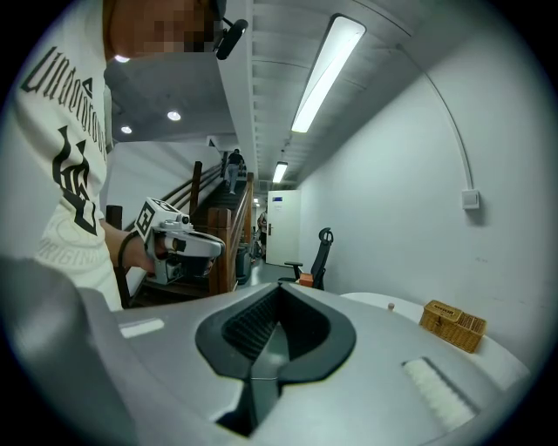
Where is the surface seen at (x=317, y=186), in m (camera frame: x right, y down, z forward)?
(0.660, -0.614, 2.352)

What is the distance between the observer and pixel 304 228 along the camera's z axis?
304.7 cm

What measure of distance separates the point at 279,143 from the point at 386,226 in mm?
2235

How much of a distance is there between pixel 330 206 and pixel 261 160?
83.74 inches

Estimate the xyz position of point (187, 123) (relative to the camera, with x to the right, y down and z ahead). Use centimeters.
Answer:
(-409.8, -421.2, 421.7)

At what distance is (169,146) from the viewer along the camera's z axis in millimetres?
1944

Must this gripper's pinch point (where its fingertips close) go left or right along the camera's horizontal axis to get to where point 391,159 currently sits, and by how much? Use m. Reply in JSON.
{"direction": "right", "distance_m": 0.859}

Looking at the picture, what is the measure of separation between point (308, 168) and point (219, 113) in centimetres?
435.9

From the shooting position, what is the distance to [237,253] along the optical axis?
231.1 cm

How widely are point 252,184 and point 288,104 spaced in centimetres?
214.0

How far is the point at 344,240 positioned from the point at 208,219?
1428 millimetres

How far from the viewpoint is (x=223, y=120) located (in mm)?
4424

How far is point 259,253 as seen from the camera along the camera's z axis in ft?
14.186

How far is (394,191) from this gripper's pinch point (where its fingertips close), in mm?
1125

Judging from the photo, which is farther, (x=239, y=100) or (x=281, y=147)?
(x=281, y=147)

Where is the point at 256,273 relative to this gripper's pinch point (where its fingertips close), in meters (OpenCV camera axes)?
(-0.592, 1.226, 2.839)

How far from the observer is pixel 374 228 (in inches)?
39.42

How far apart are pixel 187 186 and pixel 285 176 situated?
2.800 meters

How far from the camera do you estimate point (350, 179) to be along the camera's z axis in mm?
1380

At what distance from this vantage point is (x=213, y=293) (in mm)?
987

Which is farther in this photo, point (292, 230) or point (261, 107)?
point (292, 230)

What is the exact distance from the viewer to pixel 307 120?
117.2cm

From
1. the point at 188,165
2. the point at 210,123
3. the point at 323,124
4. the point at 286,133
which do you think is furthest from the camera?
the point at 210,123

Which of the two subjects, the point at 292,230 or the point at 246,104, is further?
the point at 292,230

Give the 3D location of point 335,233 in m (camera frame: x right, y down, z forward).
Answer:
(0.704, 0.174, 1.671)

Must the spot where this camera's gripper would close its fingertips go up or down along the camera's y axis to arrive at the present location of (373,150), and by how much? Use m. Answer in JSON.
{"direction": "up", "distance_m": 0.693}

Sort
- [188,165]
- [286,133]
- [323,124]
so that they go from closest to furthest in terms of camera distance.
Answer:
[323,124] → [286,133] → [188,165]
